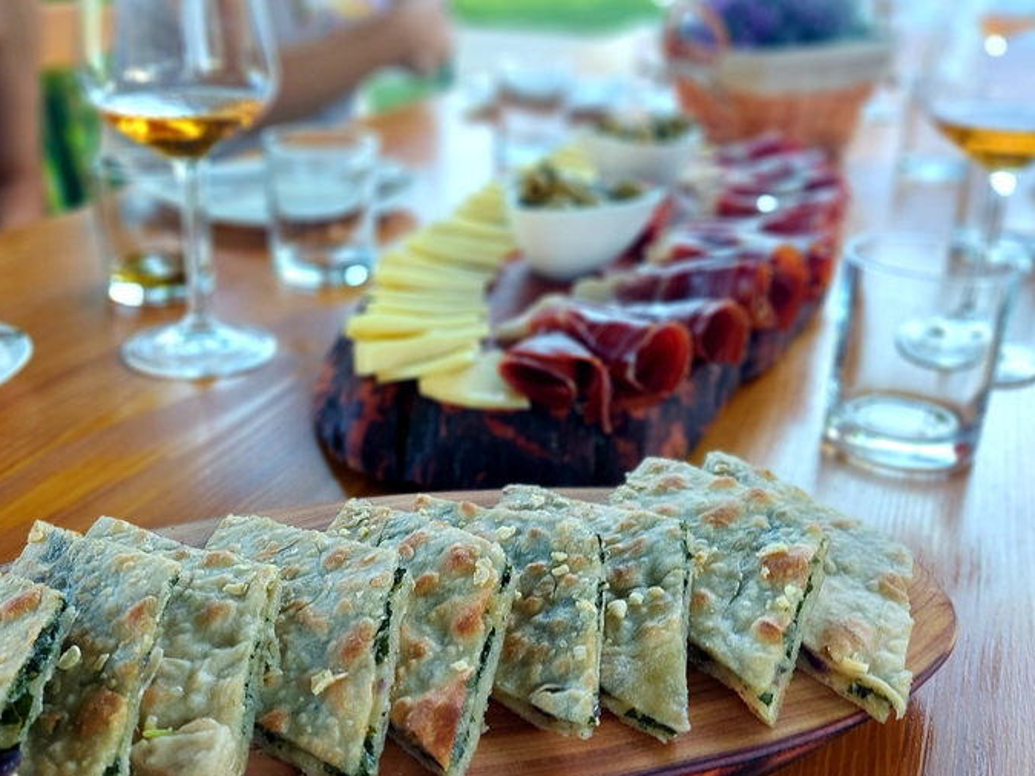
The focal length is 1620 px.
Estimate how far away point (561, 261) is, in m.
0.861
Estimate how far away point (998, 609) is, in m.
0.618
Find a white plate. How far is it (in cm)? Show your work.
Location: (250, 192)
Edges: (152, 192), (413, 183)
Size in the image = sqrt((413 - 152)^2 + (192 - 183)^2) = 261 px
Real size: about 16.9 cm
Distance = focal length * real size / size in the image = 1620 * 16.9 / 261 = 104.9 cm
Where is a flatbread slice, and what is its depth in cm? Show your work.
Location: (848, 603)
Edges: (722, 453), (903, 713)
Size in the image = sqrt((903 - 722)^2 + (713 - 453)^2) = 317 px
Real size: about 10.8 cm
Distance = focal length * real size / size in the image = 1620 * 10.8 / 317 = 55.2 cm
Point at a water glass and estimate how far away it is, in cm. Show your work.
Location: (896, 368)
Edges: (896, 466), (929, 233)
Size in the image = sqrt((929 - 896)^2 + (466 - 233)^2) = 235 px
Real size: about 10.3 cm
Distance = focal length * real size / size in the image = 1620 * 10.3 / 235 = 71.0 cm
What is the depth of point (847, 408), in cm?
72.3
